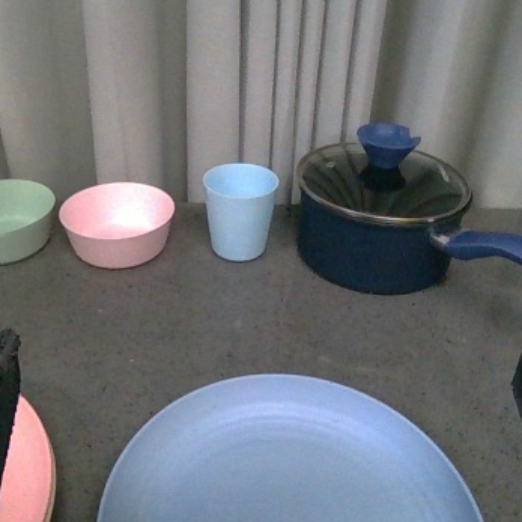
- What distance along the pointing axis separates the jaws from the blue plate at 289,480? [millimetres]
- 179 mm
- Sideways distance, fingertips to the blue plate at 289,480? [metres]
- 0.041 m right
